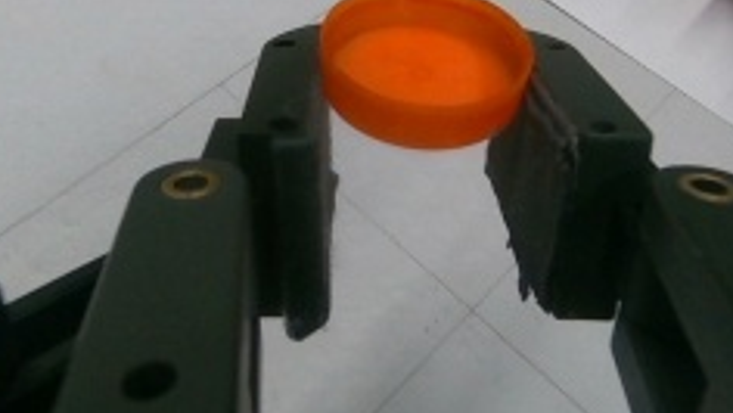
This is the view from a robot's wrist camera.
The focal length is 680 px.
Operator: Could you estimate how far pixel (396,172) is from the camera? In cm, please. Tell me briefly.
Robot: About 17.7 cm from the camera.
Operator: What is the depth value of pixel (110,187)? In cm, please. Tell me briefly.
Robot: Somewhere near 17.1 cm.
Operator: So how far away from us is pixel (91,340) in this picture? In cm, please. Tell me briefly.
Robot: Looks like 5.8 cm.
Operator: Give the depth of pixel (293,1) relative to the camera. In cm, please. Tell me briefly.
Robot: Approximately 20.5 cm.
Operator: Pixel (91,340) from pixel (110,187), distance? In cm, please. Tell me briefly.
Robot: Approximately 12.2 cm.
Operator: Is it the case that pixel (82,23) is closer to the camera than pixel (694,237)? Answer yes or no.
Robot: no
